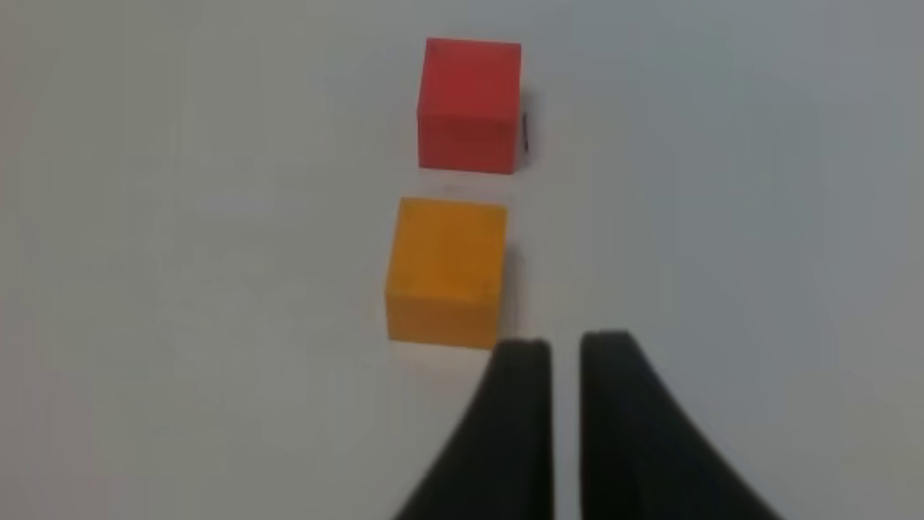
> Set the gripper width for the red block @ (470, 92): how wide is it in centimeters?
~4.0 cm
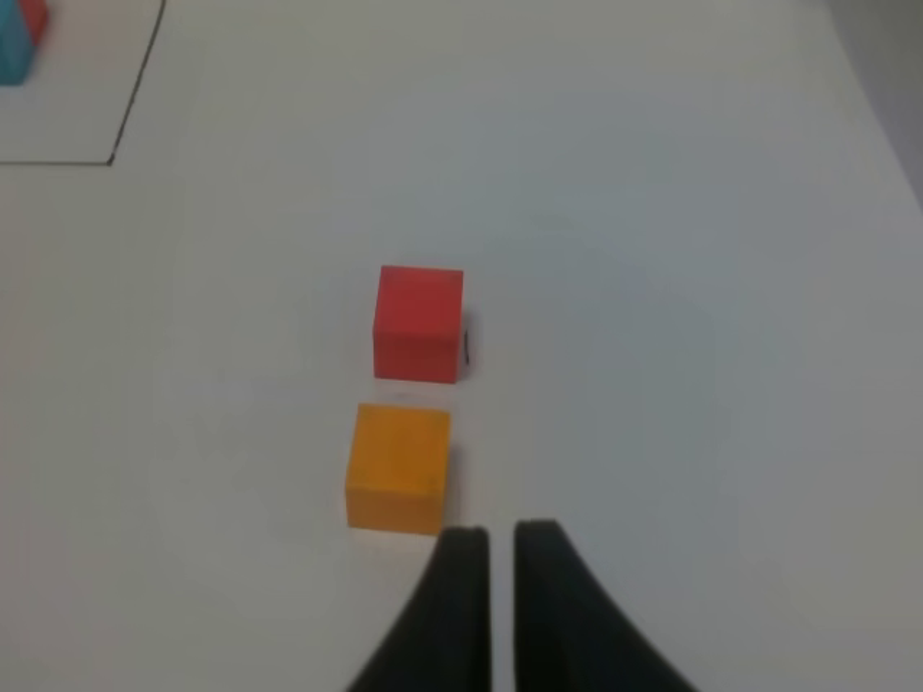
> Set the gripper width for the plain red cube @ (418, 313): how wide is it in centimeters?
~3.9 cm
